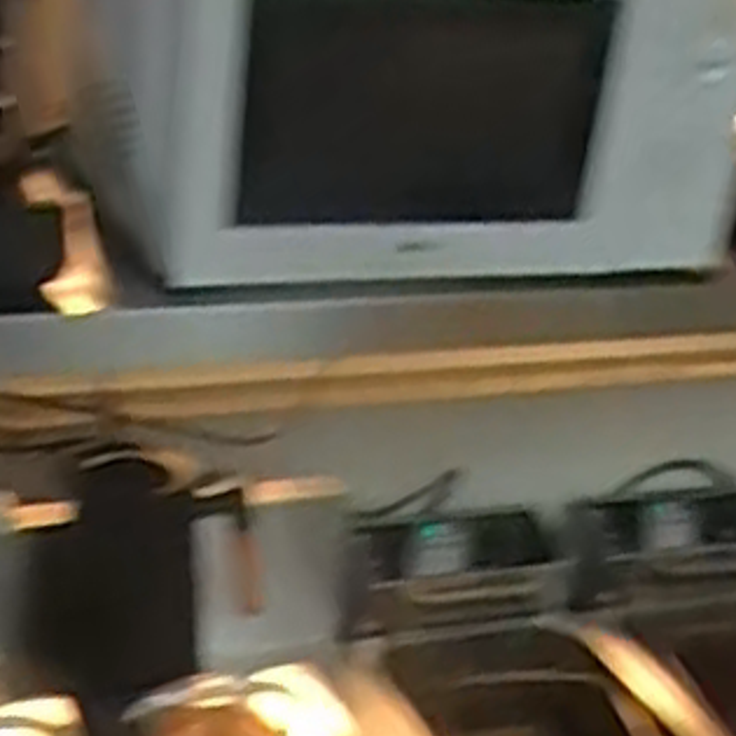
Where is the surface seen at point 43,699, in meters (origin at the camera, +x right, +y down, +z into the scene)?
(-0.240, 0.244, 1.010)

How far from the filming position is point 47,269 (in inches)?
34.80

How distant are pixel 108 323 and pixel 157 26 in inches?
7.47

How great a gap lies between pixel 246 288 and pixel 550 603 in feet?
1.961

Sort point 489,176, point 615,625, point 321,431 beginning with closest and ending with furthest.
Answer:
point 489,176 < point 321,431 < point 615,625

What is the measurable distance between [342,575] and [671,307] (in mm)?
415

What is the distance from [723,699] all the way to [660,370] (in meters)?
0.350

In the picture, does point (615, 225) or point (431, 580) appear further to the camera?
point (431, 580)

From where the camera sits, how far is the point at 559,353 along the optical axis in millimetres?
1382

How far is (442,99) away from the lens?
38.75 inches

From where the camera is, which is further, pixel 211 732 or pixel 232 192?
pixel 211 732

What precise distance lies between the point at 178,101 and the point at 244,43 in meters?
0.062

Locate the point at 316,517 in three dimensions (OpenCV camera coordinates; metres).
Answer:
(-0.047, 0.135, 1.263)

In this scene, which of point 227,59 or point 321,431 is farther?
point 321,431

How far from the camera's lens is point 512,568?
4.481ft

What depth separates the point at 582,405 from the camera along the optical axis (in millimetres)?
1460

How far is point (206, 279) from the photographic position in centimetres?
92.9

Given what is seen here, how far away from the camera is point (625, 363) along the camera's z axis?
1443 mm

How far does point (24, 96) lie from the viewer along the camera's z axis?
112.4cm

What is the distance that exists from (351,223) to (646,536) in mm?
648

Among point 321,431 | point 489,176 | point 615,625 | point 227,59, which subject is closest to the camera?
point 227,59

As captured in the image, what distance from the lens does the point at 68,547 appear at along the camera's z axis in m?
1.152

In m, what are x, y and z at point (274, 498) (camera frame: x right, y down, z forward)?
(-0.081, 0.114, 1.215)
